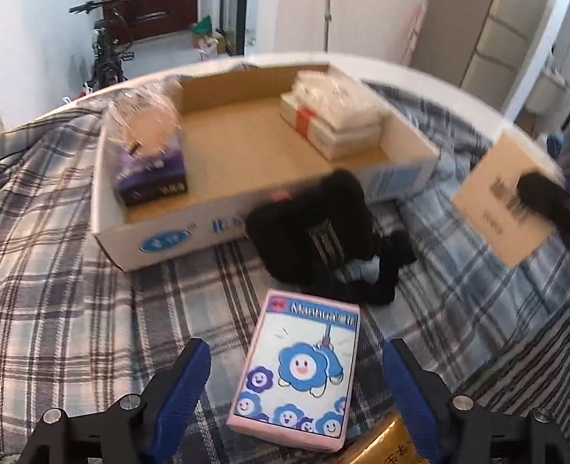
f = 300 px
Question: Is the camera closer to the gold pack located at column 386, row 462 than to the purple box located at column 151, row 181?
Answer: yes

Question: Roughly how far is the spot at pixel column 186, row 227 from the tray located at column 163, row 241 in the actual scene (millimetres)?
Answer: 16 millimeters

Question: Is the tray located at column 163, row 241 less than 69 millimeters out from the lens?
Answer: no

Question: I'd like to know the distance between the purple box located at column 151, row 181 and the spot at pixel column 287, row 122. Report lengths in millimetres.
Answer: 147 millimeters

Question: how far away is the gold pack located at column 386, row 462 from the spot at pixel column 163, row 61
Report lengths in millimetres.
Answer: 3129 millimeters

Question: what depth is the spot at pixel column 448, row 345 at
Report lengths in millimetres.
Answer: 153 millimeters

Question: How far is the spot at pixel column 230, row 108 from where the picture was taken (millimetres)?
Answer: 294 millimeters

